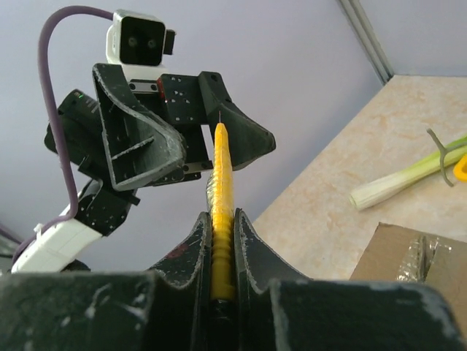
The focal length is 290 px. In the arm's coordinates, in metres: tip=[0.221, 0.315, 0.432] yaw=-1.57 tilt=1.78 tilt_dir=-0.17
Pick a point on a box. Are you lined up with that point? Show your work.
Box: at (401, 254)
Going straight down, the gripper lands at: (226, 216)
Offset right in the picture ≈ 0.059 m
Offset up in the picture ≈ 0.150 m (measured in the arm's xy plane; from this camera angle, the point appears below the landing spot)
Picture right, in the arm's axes = (cos(yaw), sin(yaw)) = (cos(-1.57), sin(-1.57)) = (0.001, -1.000)
Picture up, in the arm's axes = (-sin(yaw), cos(yaw)) = (1.000, 0.001)
Move = offset right × picture right + offset up × picture up = 0.059 × (0.001, -1.000) + 0.150 × (1.000, 0.001) = (0.150, -0.059) m
Target = tip + move = (0.221, 0.315) + (0.150, -0.059) = (0.371, 0.256) m
Length of the move = √(0.150² + (-0.059)²) = 0.161 m
Lined up (within 0.02 m)? 0.161 ≥ 0.02, so no
